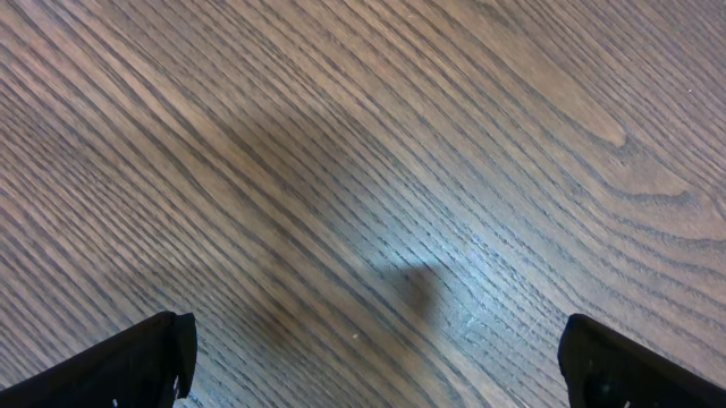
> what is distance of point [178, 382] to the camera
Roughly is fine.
around 4 inches
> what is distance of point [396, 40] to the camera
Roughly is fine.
around 6 inches
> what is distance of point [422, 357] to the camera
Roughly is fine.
around 6 inches
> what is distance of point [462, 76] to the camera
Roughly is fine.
around 6 inches
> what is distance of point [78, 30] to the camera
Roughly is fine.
around 6 inches
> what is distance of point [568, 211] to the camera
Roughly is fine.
around 6 inches
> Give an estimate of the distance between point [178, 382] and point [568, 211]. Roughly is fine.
around 6 inches
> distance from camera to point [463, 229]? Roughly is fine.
around 6 inches
